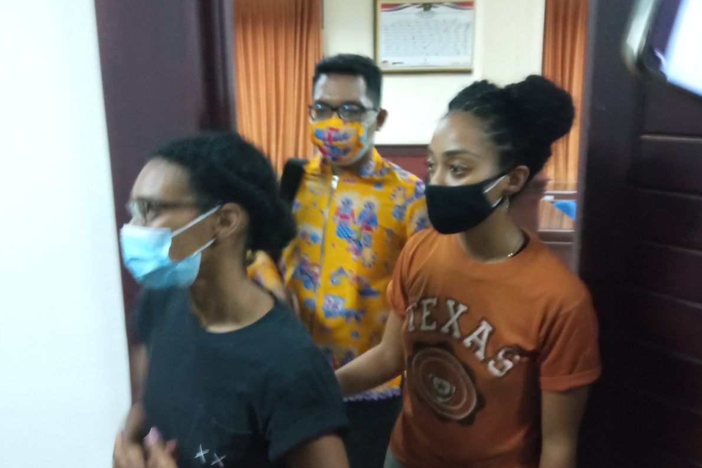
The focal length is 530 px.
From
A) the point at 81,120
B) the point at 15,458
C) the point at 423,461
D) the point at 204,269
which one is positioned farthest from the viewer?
the point at 15,458

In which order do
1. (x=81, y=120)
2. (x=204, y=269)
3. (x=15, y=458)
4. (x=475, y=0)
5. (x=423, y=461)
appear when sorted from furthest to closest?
1. (x=475, y=0)
2. (x=15, y=458)
3. (x=81, y=120)
4. (x=423, y=461)
5. (x=204, y=269)

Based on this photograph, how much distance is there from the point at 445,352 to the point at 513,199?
0.29 meters

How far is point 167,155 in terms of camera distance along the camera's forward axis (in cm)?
78

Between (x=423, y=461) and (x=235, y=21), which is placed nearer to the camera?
(x=423, y=461)

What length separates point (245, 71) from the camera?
3951 mm

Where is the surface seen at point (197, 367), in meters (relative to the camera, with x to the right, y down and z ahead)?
(-0.22, 0.19, 0.77)

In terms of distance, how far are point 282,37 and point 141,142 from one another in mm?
3065

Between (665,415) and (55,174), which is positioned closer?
(665,415)

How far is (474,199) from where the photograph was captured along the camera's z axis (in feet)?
2.84

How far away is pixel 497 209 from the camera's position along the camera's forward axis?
0.89 meters

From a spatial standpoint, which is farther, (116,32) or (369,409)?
(369,409)

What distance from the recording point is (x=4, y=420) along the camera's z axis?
129 centimetres

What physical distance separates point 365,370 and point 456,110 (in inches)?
20.3

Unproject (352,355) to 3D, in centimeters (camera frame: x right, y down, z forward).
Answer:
(0, 26, 115)

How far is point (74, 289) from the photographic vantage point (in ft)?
4.02

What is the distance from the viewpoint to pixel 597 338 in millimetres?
837

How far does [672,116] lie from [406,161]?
3.11 m

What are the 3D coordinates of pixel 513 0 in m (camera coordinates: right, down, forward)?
(1.09, -1.56, 3.58)

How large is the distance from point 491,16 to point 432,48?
0.43m

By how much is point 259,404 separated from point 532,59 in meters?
3.56

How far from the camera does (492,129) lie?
0.87 m

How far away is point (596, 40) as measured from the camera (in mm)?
889
